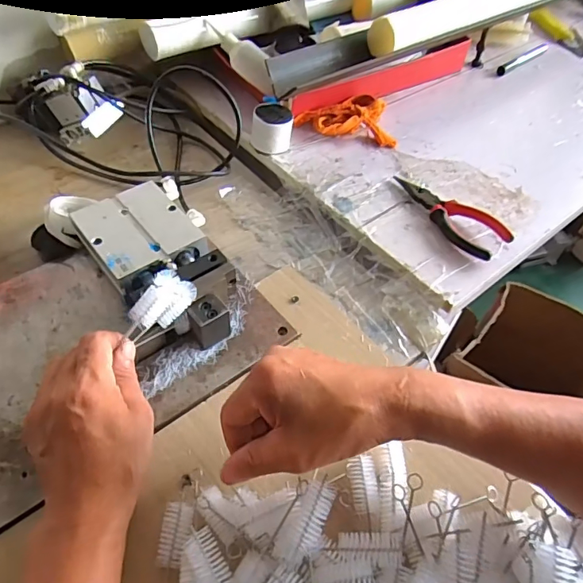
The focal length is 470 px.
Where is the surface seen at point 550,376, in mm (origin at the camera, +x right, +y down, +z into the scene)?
(596, 197, 1094)

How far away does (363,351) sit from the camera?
457mm

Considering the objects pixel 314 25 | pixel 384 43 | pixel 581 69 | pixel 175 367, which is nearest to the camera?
pixel 175 367

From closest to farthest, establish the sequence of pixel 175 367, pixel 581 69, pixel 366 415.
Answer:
1. pixel 366 415
2. pixel 175 367
3. pixel 581 69

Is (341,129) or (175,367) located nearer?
(175,367)

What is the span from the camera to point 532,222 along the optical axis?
1.917 feet

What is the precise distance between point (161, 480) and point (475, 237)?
42.5cm

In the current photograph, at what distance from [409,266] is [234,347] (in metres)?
0.209

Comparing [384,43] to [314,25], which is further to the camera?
[314,25]

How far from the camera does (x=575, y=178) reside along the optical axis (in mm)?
663

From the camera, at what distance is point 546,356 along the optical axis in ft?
3.598

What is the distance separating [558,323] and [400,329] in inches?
30.51

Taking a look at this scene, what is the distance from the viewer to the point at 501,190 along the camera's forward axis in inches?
24.72

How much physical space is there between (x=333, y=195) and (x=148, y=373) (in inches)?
12.13

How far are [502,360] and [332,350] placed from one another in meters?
0.819

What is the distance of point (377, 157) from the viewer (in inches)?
25.61

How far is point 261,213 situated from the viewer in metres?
0.590

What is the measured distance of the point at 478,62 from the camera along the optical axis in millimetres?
876

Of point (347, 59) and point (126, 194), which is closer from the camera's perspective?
point (126, 194)

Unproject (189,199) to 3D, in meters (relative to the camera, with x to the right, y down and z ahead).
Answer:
(-0.127, -0.114, 0.591)

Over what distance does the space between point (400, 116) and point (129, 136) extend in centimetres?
40.4

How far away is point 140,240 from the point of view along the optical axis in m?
0.478

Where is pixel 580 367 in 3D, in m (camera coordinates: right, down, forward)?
(0.653, 0.171, 1.073)
